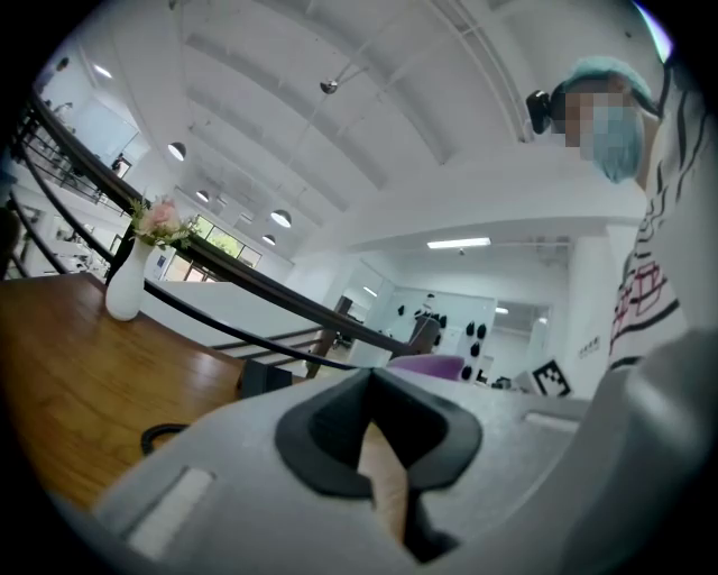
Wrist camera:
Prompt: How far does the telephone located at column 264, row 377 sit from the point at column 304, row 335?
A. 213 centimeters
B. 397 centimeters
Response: A. 213 centimeters

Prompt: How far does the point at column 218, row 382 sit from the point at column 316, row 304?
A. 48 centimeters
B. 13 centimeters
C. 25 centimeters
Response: A. 48 centimeters

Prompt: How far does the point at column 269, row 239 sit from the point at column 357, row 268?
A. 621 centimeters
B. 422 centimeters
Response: B. 422 centimeters

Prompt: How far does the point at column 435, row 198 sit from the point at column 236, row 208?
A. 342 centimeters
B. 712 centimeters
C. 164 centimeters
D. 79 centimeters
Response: B. 712 centimeters

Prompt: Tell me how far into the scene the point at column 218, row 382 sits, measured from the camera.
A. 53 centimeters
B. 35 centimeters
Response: B. 35 centimeters

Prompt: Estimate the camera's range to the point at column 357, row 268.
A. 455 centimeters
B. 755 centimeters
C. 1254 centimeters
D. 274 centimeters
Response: A. 455 centimeters

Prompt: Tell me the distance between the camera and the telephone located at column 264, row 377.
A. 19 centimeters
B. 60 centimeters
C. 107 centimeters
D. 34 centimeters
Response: D. 34 centimeters

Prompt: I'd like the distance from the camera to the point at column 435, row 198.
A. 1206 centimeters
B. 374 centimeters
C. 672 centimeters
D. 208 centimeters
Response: D. 208 centimeters

